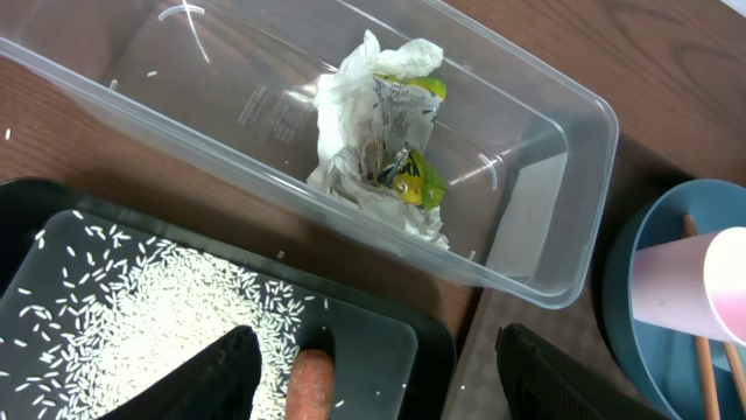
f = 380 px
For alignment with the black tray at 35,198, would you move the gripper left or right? left
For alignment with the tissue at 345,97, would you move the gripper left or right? left
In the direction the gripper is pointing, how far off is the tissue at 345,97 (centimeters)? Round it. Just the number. 19
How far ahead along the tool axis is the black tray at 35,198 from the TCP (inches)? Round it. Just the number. 5
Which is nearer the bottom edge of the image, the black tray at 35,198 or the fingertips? the fingertips
